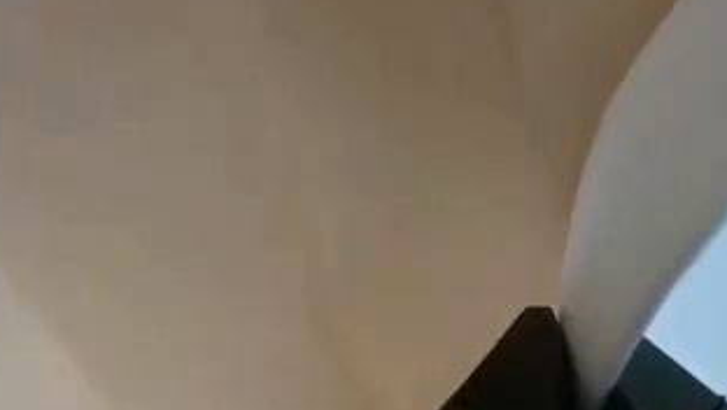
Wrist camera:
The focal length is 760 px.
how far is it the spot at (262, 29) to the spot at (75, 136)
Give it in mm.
32 millimetres
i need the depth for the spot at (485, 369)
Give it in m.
0.081 metres
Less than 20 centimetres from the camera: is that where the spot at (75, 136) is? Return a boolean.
true
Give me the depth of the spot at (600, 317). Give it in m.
0.083 metres
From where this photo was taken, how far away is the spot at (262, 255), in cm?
13.1 centimetres
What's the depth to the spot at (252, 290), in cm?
13.5 centimetres
